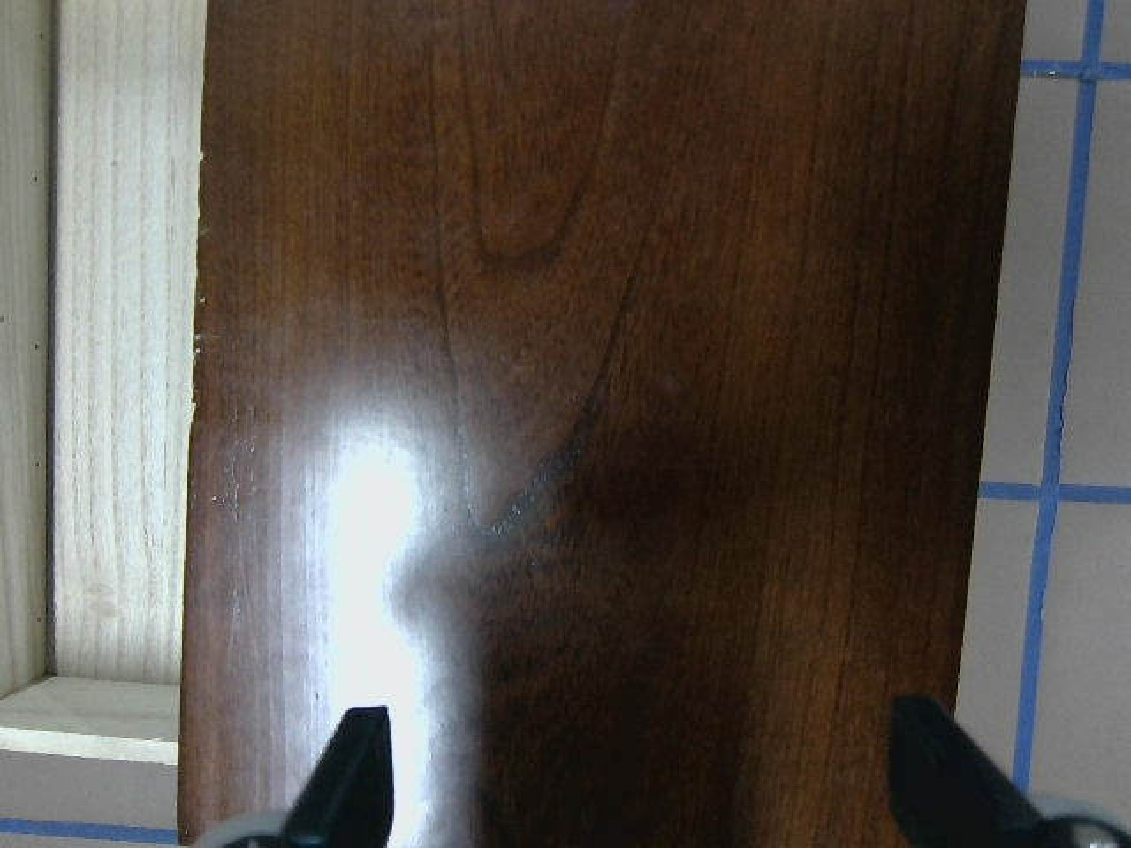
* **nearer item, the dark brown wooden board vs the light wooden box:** The dark brown wooden board.
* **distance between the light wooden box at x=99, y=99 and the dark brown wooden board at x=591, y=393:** 10 inches.
